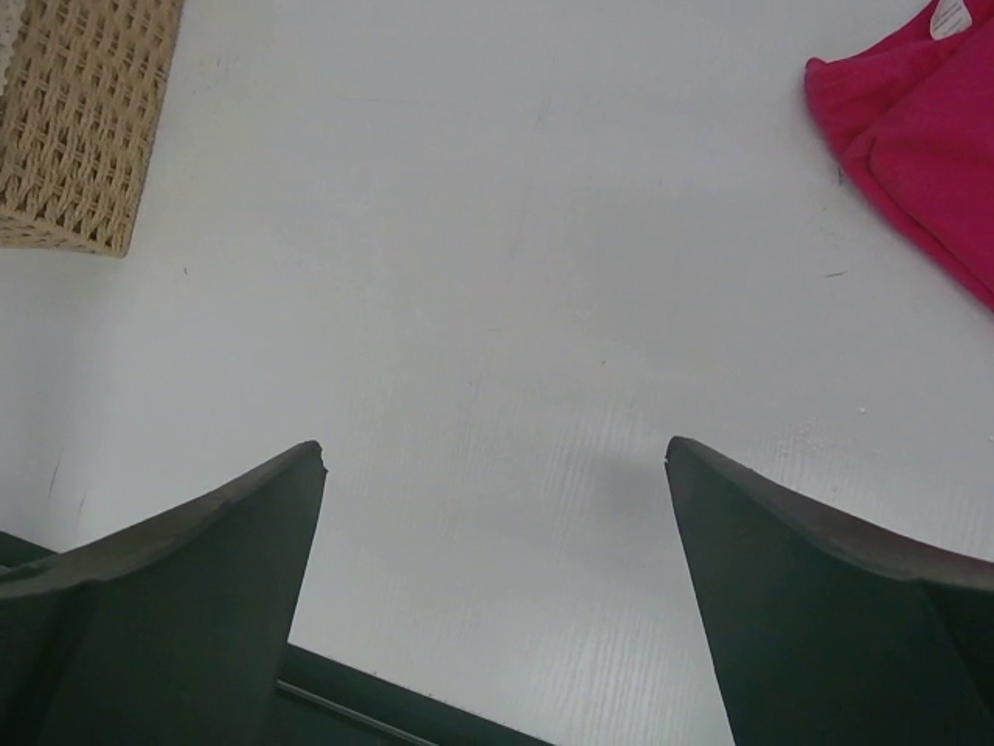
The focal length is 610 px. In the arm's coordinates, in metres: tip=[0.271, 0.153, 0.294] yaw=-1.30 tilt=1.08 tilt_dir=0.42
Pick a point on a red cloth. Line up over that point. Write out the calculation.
Red cloth: at (903, 109)
Going straight down, the gripper lands at: (606, 475)
Offset right in the image ≈ 0.192 m
Offset up in the image ≈ 0.218 m
Image right, in the arm's axes = (cos(yaw), sin(yaw)) = (cos(-1.30), sin(-1.30)) = (0.267, -0.964)
Image up, in the arm's axes = (-sin(yaw), cos(yaw)) = (0.964, 0.267)
Move = offset right * image right + offset up * image up = 0.192 * (0.267, -0.964) + 0.218 * (0.964, 0.267) = (0.261, -0.127) m
New position = tip + move = (0.271, 0.153) + (0.261, -0.127) = (0.532, 0.026) m
Distance to move = sqrt(0.261^2 + (-0.127)^2) = 0.290 m
Lined up before the move (within 0.02 m)? 0.290 >= 0.02, so no
